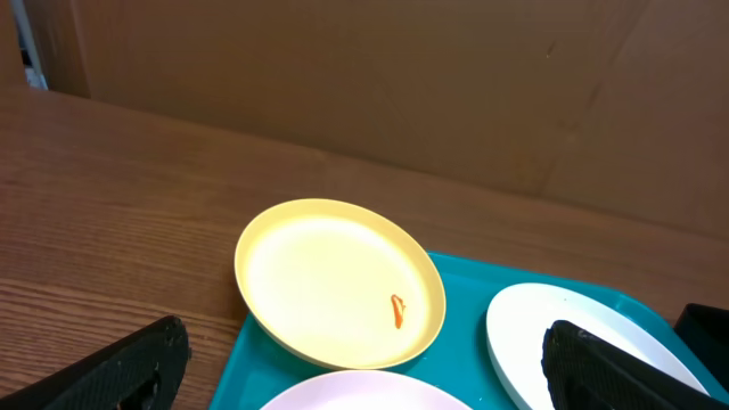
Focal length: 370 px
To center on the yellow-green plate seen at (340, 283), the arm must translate left.
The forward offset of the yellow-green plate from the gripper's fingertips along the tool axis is 0.199 m.
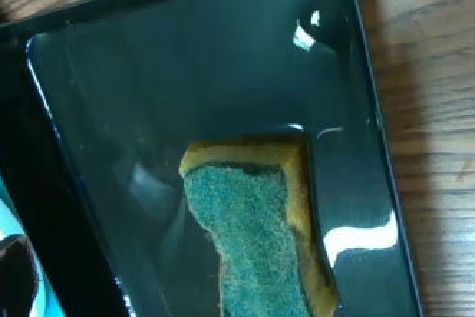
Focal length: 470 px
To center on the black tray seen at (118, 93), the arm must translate left.
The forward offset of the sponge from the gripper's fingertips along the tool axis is 0.084 m.
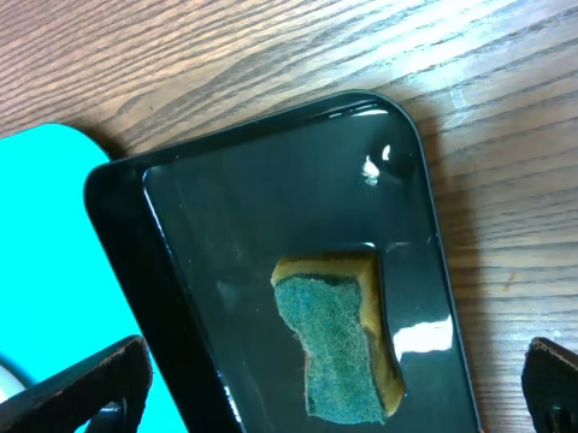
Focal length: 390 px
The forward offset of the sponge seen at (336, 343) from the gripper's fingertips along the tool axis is 0.084 m.
